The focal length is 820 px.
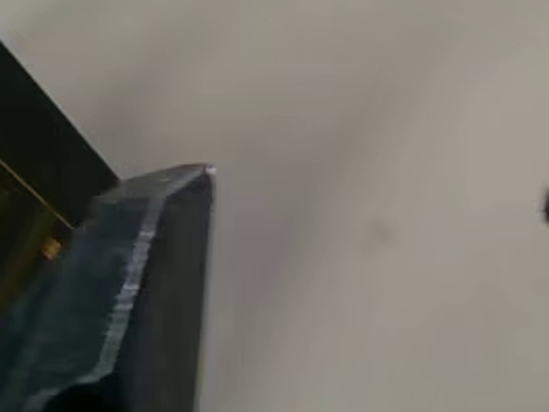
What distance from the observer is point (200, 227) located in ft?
0.312

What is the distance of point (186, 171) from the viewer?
9.5 centimetres

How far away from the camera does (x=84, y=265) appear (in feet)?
0.238

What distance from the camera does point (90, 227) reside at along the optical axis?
78mm

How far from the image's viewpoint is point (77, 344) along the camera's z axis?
0.213 ft

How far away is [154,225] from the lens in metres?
0.076

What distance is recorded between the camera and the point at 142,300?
0.228 ft
